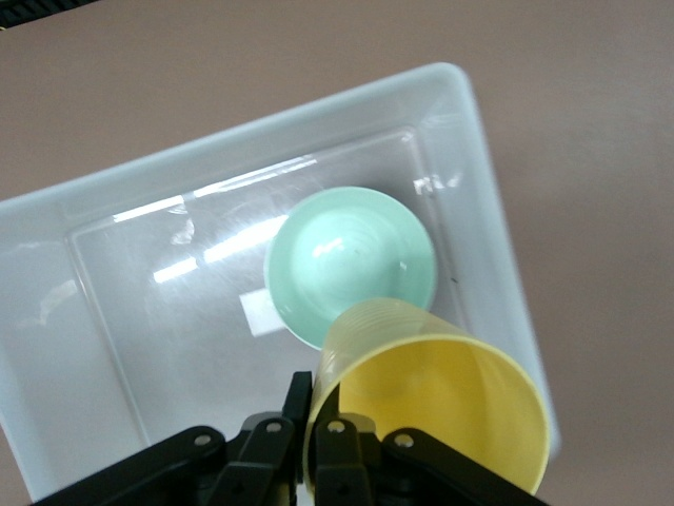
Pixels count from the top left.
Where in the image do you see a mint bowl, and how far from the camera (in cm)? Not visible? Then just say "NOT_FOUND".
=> [351, 261], 33 cm
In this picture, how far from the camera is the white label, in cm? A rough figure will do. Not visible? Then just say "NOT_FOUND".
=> Approx. 34 cm
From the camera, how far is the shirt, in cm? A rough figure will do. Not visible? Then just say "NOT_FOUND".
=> NOT_FOUND
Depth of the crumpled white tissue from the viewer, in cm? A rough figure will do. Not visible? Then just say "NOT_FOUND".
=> NOT_FOUND
